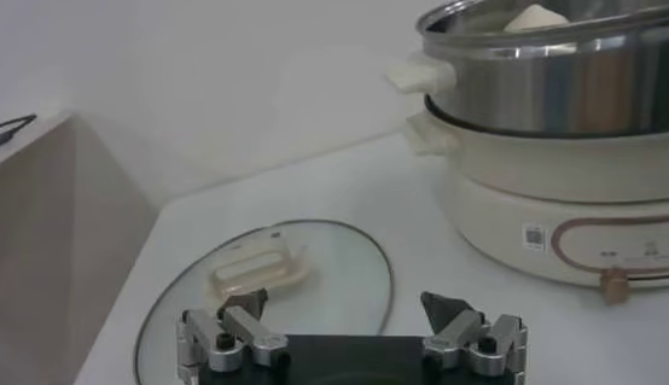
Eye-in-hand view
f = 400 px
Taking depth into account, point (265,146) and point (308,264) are 34.4 cm apart.
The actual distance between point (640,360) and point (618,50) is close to 21.4 cm.
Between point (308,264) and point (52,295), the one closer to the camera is point (308,264).
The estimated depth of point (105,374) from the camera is 39.3 cm.
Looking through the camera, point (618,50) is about 23.2 cm away.
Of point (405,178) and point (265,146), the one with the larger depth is point (265,146).
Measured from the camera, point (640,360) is 28.0 cm away.
